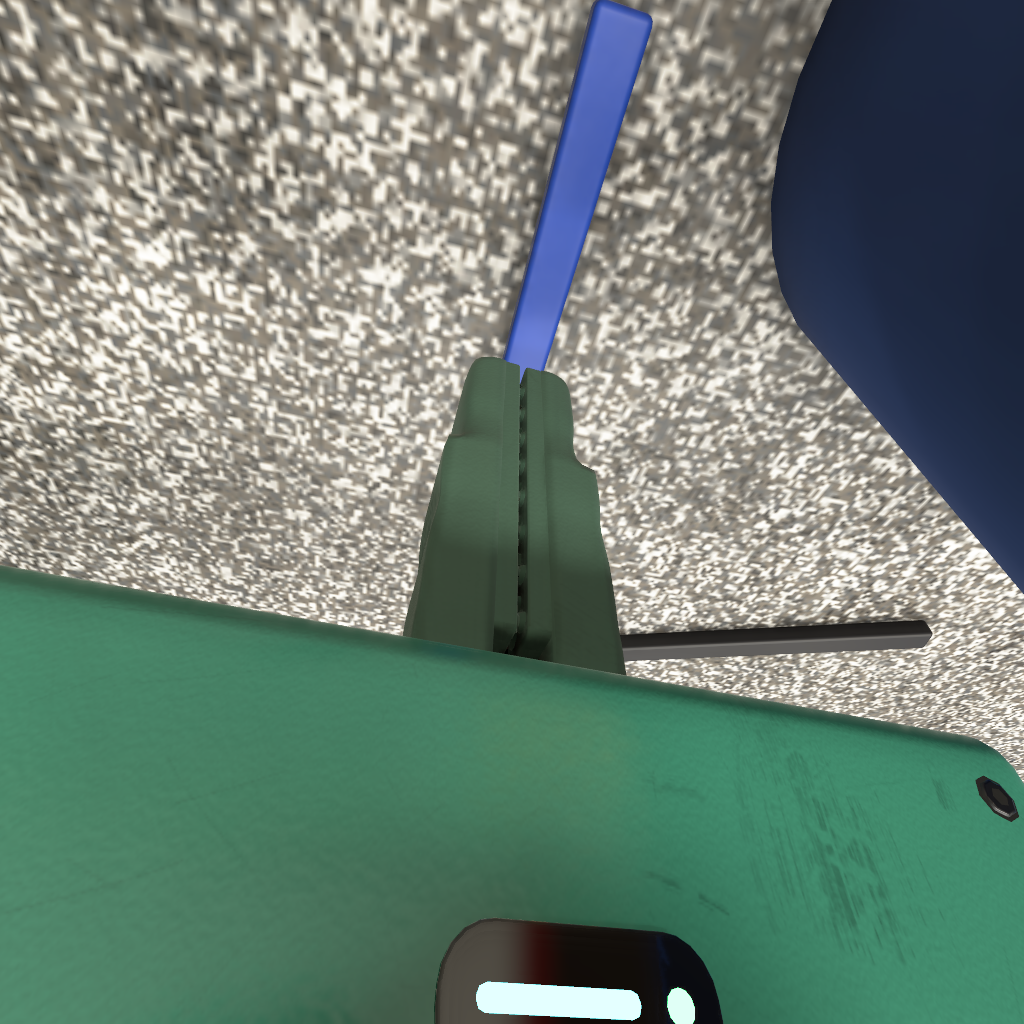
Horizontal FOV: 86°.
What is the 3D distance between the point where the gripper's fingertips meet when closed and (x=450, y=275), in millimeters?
49

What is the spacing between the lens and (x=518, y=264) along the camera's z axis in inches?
6.57

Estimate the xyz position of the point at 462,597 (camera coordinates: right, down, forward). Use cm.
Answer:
(-0.6, 1.1, 6.9)

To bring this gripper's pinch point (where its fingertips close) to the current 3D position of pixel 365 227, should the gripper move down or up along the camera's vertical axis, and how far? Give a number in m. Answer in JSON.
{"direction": "up", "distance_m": 0.046}

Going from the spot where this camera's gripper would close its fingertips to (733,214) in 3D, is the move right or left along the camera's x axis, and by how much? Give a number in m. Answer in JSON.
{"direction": "right", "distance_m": 0.064}

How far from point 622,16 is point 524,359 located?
0.085 meters

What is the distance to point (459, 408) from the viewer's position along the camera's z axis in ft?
0.370

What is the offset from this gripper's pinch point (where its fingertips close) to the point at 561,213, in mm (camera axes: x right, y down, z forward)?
(14, -43, 7)

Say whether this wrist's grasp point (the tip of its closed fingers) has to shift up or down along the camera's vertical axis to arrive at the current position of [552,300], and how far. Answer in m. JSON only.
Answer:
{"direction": "up", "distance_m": 0.026}

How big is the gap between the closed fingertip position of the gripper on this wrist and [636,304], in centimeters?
6.0

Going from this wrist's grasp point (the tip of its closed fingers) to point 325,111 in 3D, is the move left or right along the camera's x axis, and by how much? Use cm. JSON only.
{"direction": "left", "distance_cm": 4.8}

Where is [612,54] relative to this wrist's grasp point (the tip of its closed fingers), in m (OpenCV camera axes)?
(0.023, -0.067, -0.016)

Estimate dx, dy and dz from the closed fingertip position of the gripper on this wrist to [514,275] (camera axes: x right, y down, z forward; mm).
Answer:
(1, -36, 28)

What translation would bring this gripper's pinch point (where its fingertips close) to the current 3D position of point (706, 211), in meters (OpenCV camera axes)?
(0.056, -0.048, 0.015)

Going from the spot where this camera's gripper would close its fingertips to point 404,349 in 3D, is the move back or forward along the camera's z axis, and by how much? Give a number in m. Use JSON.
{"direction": "forward", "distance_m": 0.045}

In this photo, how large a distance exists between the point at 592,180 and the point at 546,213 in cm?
1.4

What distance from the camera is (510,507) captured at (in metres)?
0.086

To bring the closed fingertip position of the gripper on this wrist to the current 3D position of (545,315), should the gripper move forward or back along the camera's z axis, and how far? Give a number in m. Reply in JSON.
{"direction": "forward", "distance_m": 0.026}

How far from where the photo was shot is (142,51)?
0.438 ft
